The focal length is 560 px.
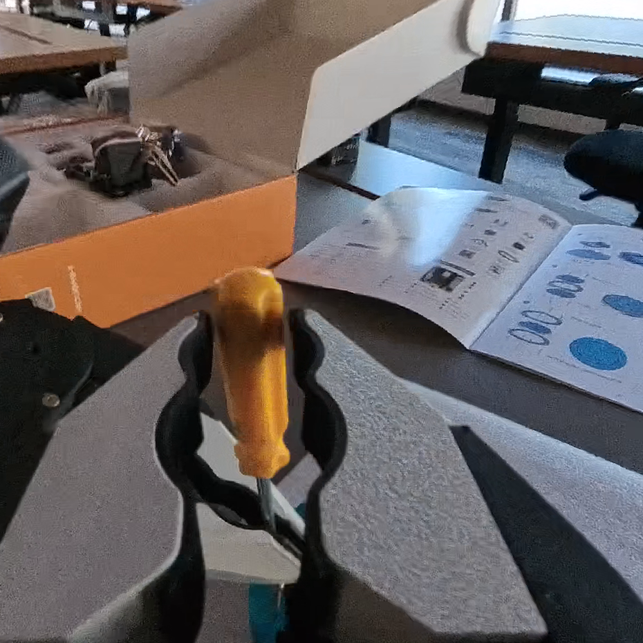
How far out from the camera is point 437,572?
70mm

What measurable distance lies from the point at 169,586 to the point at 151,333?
0.403m

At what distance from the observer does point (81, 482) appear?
3.11 inches

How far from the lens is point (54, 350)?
0.199 m

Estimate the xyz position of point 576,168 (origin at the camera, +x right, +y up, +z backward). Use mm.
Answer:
(722, 430, -1764)

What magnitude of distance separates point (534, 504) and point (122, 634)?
0.059 metres

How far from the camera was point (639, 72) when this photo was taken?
1282 mm

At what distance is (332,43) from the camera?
2.616 ft

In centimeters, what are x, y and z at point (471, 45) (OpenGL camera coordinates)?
(15.3, 28.8, -64.5)

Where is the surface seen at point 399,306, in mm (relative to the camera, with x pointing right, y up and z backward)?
(65, 9, -505)

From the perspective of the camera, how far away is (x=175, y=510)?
76mm

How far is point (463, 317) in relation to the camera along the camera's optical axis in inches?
18.86

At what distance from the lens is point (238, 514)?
20.4 cm

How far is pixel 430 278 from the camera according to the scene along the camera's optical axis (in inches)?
20.25
